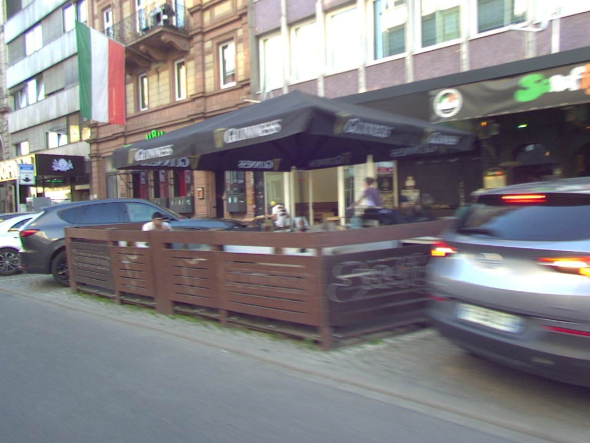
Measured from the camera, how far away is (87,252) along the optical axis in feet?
29.3

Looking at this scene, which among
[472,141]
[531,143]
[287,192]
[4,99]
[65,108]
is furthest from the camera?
[4,99]

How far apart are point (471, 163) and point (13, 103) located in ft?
104

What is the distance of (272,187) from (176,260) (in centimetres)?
975

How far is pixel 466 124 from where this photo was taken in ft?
33.7

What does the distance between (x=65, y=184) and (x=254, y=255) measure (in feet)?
82.7

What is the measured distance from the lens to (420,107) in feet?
34.5

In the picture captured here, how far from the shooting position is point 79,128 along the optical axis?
25713mm

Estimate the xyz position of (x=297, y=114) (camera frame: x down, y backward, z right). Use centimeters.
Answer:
(-101, -457, 3)

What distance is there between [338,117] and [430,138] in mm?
2229

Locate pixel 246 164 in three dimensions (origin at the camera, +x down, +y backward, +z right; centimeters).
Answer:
(-108, -920, -93)

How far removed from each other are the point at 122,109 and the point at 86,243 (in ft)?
38.2

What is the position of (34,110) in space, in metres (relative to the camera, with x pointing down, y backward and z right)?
(-6.58, -29.47, -15.78)

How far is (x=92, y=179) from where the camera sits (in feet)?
79.5

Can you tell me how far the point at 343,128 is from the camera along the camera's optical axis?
197 inches

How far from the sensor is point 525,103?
7.80 meters

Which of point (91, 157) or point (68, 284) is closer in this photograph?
point (68, 284)

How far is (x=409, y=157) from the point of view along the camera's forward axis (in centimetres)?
831

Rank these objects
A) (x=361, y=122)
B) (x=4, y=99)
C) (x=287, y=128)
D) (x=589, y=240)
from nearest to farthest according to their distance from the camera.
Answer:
(x=589, y=240)
(x=287, y=128)
(x=361, y=122)
(x=4, y=99)

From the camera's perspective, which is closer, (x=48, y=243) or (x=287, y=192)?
(x=48, y=243)

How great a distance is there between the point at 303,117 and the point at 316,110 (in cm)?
17

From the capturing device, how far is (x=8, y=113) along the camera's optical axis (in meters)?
32.7

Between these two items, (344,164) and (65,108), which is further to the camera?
(65,108)
